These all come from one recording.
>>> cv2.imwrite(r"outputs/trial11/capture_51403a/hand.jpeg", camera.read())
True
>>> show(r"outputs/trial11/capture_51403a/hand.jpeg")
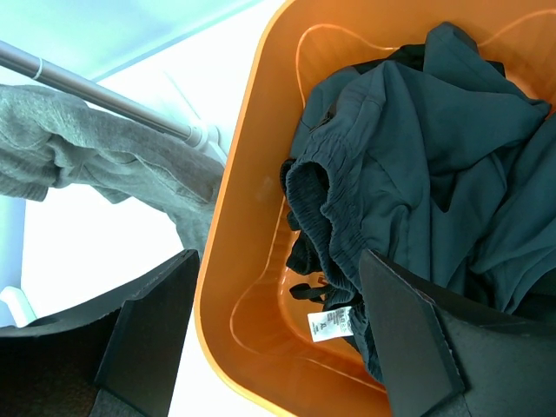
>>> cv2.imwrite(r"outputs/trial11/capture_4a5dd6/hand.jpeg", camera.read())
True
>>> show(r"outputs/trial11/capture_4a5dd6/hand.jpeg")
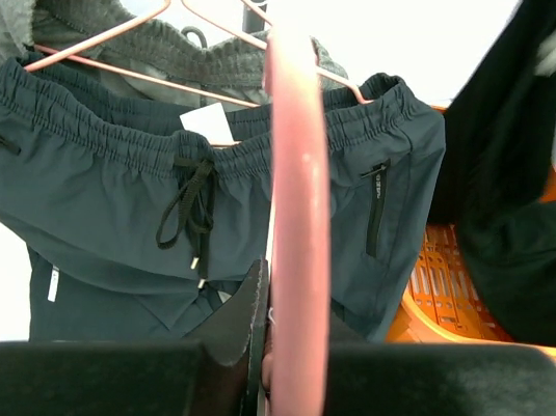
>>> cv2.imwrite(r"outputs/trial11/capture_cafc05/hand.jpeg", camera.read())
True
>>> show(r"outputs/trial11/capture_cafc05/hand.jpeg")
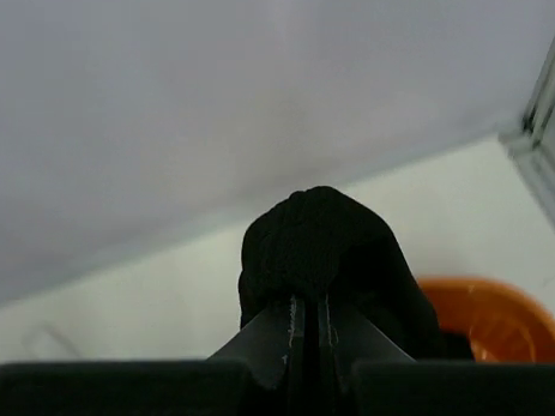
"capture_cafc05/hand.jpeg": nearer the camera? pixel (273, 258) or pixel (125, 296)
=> Pixel (273, 258)
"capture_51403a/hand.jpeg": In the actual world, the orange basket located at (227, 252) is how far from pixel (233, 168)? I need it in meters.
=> Approximately 0.084 metres
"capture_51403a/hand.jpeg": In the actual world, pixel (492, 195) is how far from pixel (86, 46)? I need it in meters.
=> Approximately 0.736 metres
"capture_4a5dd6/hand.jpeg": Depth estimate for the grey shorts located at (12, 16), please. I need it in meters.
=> Approximately 0.299 metres
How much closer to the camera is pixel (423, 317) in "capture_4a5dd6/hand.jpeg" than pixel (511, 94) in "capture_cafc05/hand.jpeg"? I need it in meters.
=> 0.229 metres
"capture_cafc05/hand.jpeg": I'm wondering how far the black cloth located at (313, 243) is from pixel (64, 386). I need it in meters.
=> Approximately 0.103 metres
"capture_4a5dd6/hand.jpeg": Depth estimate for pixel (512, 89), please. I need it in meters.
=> Approximately 0.440 metres
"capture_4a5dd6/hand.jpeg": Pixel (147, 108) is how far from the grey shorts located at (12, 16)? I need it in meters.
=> Approximately 0.110 metres
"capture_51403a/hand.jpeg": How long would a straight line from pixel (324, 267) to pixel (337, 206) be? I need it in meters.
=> Approximately 0.050 metres
